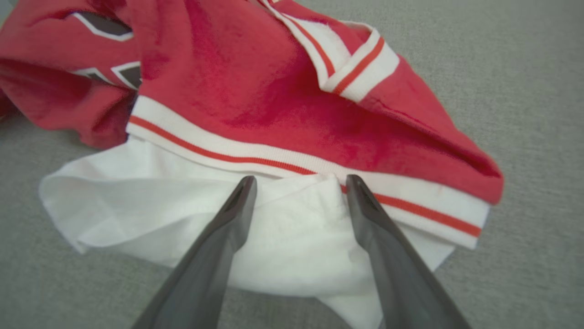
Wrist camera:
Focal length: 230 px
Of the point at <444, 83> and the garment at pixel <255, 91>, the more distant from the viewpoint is the point at <444, 83>.
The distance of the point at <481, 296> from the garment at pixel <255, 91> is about 13.1 centimeters.
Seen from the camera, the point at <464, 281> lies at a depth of 8.5 centimeters.
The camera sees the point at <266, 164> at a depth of 11.4 centimeters.
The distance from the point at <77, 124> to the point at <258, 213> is 10.6 centimeters.
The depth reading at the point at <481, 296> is 8.2 centimeters.
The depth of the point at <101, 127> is 11.6 centimeters.
